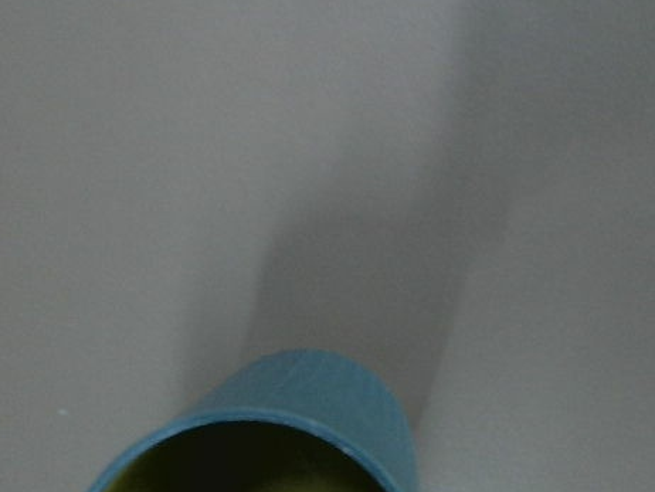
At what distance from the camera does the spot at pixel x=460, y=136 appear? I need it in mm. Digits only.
228
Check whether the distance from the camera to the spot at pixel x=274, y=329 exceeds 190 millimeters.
Yep
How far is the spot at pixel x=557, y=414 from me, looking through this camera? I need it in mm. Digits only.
234
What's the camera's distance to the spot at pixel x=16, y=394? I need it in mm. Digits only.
265
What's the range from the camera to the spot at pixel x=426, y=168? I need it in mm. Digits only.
231
